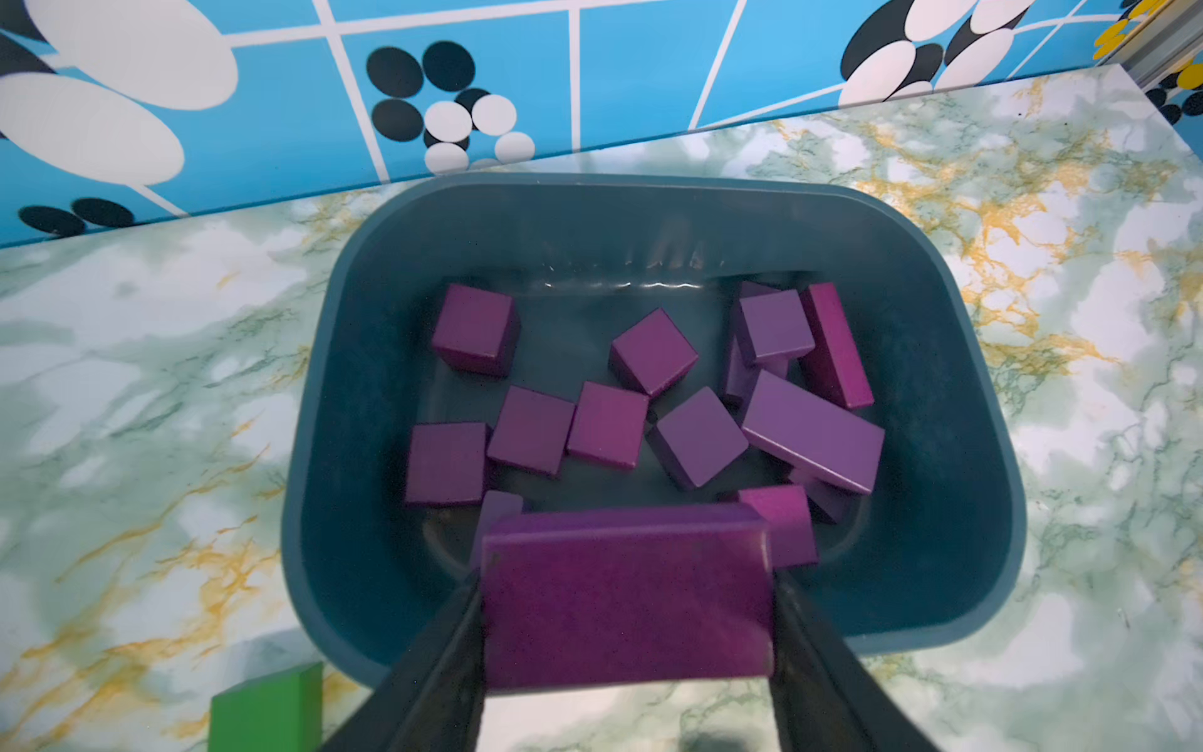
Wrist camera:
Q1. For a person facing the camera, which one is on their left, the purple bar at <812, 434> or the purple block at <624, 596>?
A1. the purple bar

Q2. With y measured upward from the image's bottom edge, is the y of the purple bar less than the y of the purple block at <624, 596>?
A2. no

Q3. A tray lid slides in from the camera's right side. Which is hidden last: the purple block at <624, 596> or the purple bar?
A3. the purple block

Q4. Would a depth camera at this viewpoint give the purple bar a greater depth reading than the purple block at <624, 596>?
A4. yes

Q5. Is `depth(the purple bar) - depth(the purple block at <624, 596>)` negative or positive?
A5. positive

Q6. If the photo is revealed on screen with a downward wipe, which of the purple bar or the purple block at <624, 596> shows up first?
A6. the purple bar

